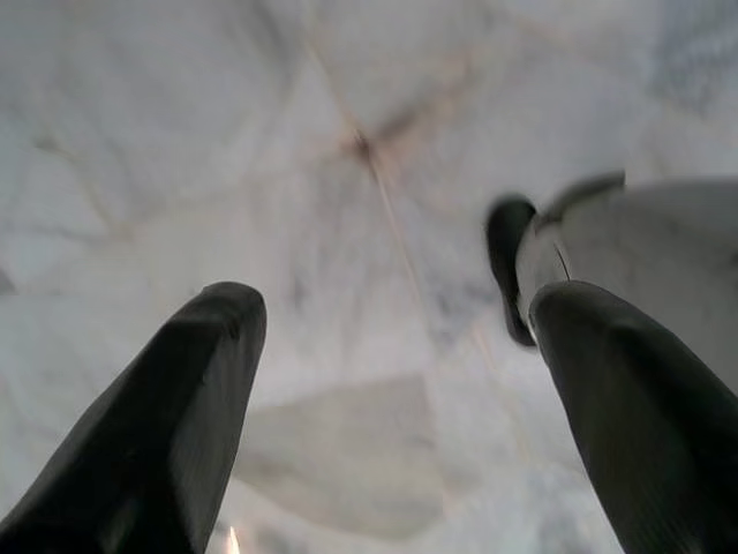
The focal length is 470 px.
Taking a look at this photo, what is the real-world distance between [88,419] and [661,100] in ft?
2.125

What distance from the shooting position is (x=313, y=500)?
0.683 meters

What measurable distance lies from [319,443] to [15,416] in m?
0.574

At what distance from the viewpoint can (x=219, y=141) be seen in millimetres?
606

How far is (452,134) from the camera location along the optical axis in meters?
0.569

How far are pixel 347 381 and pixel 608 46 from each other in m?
0.523

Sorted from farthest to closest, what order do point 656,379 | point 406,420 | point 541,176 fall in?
point 406,420
point 541,176
point 656,379

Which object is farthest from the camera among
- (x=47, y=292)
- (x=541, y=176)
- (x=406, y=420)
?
(x=47, y=292)

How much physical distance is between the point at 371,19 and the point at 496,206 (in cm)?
27.1

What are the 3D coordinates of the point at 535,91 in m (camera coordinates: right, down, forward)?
(0.189, -0.224, 0.550)

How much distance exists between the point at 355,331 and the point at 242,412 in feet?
1.771

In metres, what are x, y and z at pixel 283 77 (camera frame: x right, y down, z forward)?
(-0.117, -0.254, 0.583)

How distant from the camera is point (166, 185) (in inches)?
24.74

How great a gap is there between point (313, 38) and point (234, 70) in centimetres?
10.9

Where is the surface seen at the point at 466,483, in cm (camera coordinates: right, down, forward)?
(12.5, 28.0, 64.6)

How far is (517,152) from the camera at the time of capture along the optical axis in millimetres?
563

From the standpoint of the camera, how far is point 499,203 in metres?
0.575

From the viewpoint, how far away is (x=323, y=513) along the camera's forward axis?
684 mm

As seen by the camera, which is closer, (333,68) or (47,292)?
(333,68)

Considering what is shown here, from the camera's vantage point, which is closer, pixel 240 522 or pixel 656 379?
pixel 656 379

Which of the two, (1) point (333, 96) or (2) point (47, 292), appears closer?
(1) point (333, 96)

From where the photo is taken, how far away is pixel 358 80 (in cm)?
57.2

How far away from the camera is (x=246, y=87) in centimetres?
59.1
